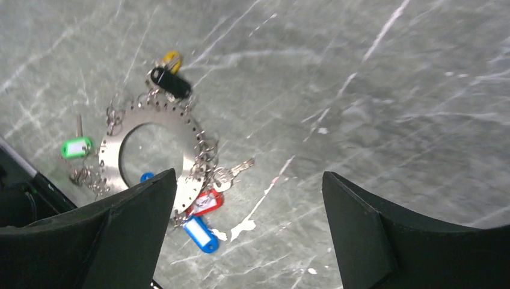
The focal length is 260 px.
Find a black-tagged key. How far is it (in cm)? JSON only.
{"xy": [165, 79], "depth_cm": 28.6}
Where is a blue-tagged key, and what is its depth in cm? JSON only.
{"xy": [204, 238], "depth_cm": 28.3}
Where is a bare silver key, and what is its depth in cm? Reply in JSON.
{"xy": [225, 174], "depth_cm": 28.2}
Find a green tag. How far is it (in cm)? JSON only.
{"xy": [73, 150], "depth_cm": 32.3}
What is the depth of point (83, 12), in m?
0.32
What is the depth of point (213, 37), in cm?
28.2
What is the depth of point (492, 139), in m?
0.23
